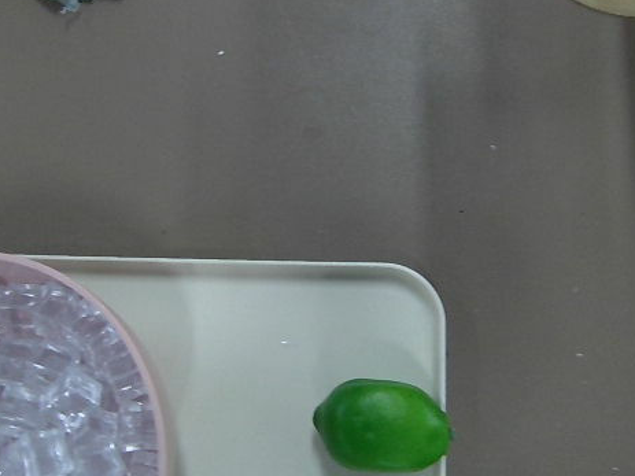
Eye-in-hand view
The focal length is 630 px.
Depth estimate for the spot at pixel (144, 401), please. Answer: 0.319 m.
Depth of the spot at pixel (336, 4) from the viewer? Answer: 0.413 m.
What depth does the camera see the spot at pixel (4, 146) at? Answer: 0.419 m.
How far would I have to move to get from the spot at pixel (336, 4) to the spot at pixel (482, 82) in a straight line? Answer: 0.106 m.
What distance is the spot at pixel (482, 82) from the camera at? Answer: 0.397 m.
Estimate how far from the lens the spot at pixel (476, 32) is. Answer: 0.402 m.
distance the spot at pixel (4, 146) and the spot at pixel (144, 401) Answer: 0.213 m.
